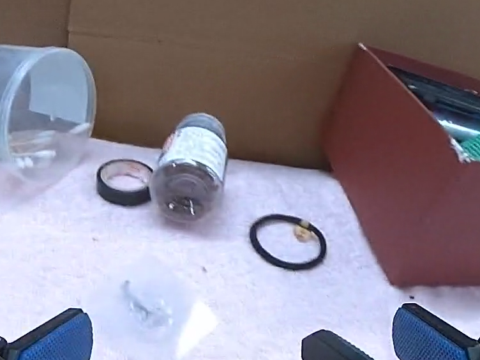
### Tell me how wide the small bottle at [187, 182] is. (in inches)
1.6 in

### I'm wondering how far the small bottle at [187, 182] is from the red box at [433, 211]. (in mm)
149 mm

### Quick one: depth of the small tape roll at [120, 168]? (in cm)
33.1 cm

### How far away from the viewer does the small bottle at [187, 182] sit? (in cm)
28.7 cm

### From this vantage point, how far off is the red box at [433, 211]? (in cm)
27.3 cm

